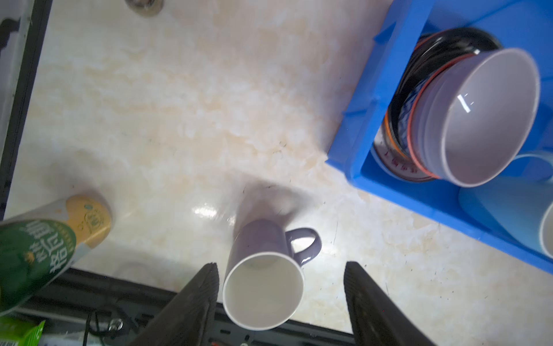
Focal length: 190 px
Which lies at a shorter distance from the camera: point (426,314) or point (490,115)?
Point (490,115).
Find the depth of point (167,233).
~265 millimeters.
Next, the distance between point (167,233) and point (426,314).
~464 millimeters.
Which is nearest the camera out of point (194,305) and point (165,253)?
Point (194,305).
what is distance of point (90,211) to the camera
~219 millimeters.
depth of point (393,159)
~254 millimeters.
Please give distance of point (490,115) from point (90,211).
~444 millimeters.
